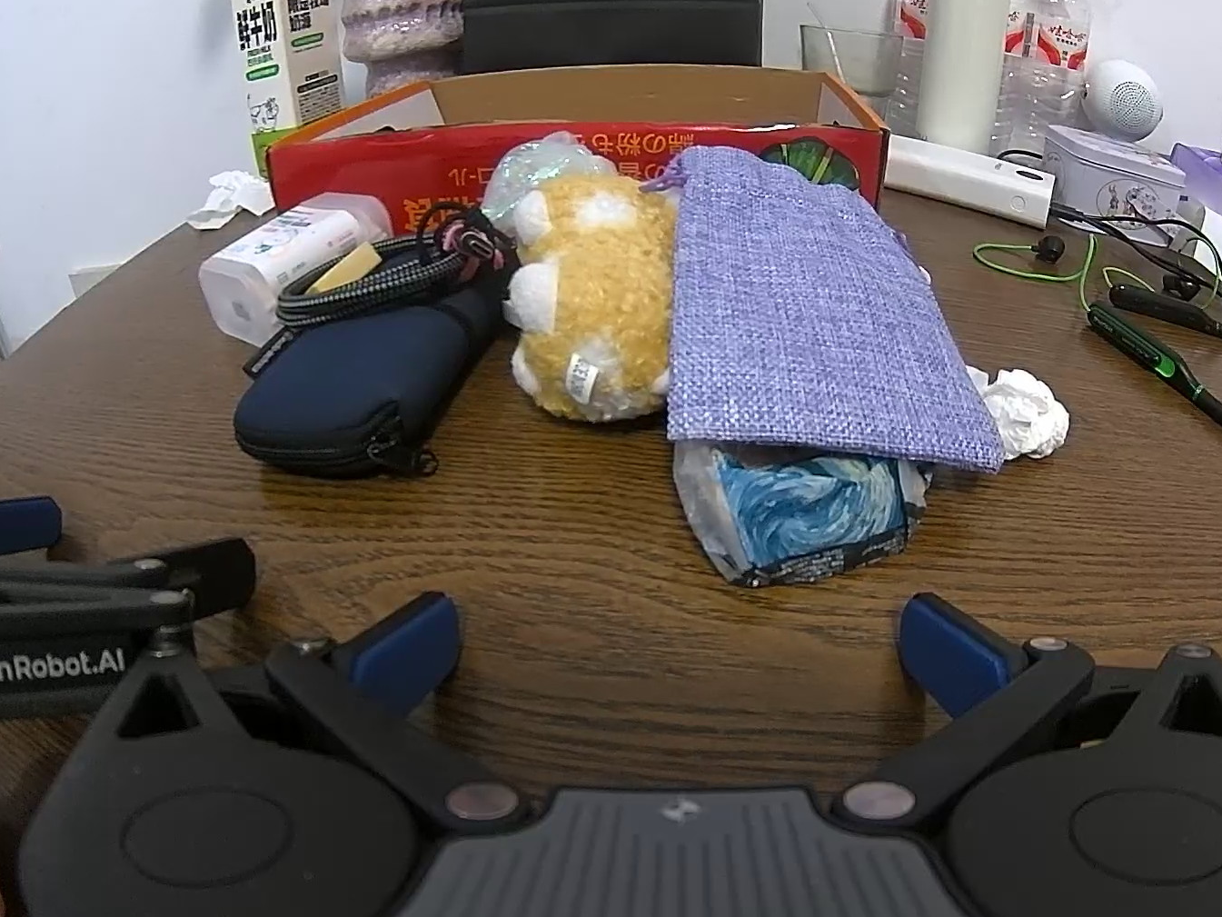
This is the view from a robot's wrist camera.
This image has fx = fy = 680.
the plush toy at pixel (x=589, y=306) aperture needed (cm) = 5
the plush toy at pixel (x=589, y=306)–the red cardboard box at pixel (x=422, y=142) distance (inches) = 7
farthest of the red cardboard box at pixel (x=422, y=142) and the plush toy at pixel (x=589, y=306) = red cardboard box
